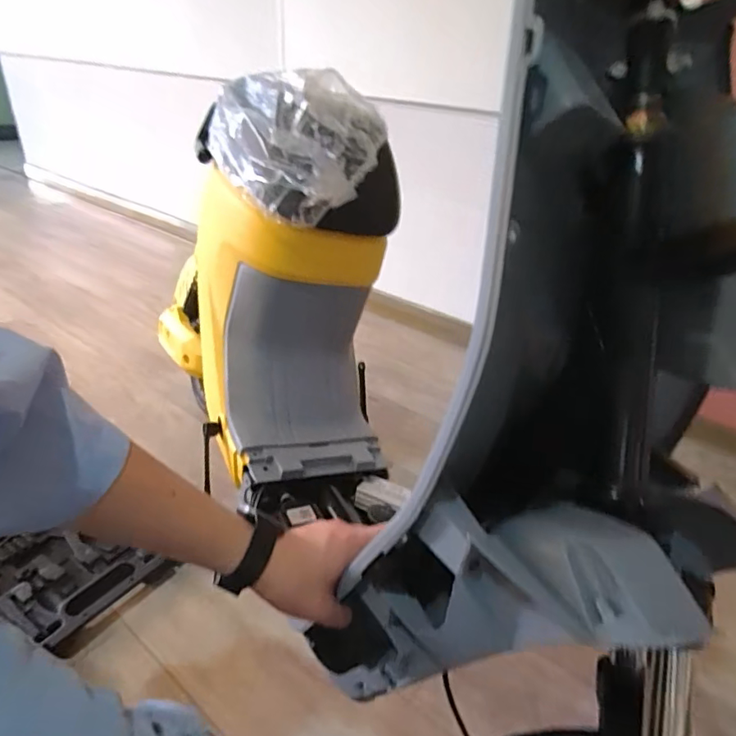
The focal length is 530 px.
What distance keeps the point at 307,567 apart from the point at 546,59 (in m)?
0.41

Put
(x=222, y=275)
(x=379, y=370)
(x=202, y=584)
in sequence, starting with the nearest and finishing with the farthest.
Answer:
(x=222, y=275), (x=202, y=584), (x=379, y=370)

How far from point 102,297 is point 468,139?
1.31 meters

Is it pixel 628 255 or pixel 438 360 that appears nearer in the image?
pixel 628 255

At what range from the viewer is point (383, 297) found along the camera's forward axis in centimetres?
179.2

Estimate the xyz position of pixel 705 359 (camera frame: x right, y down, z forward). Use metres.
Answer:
(0.248, -0.006, 0.387)

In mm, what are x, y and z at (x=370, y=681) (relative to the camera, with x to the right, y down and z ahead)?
(2, 284, 476)

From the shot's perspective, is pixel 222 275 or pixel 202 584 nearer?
pixel 222 275

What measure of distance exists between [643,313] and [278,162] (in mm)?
469

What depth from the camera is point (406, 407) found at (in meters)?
1.41

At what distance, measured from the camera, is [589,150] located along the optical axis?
38.9cm

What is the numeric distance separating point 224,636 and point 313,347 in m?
0.47

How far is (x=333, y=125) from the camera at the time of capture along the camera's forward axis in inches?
25.75

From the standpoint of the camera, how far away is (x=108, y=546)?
94.7cm

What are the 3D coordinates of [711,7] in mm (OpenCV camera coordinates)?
(261, -274, 400)

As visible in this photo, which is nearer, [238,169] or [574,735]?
[574,735]

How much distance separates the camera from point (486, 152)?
4.988ft

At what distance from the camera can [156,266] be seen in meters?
2.09

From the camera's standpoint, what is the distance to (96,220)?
257.4 centimetres

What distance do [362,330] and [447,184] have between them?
54.4cm

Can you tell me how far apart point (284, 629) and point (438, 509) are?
613 millimetres

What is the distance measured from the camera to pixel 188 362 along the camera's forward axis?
1.05 m

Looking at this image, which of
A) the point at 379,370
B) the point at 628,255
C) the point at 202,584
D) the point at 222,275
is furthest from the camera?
the point at 379,370
